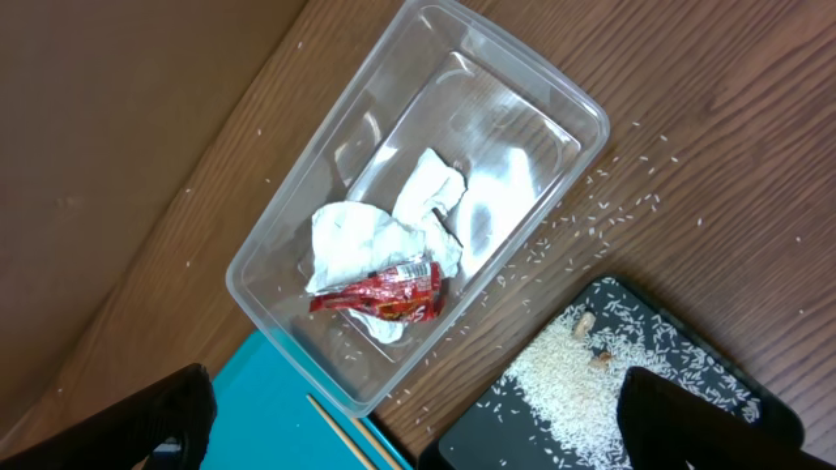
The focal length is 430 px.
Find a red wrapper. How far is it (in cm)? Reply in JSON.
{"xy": [396, 295], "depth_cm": 41.4}
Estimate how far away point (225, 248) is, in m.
0.52
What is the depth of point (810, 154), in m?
0.33
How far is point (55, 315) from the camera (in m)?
0.54
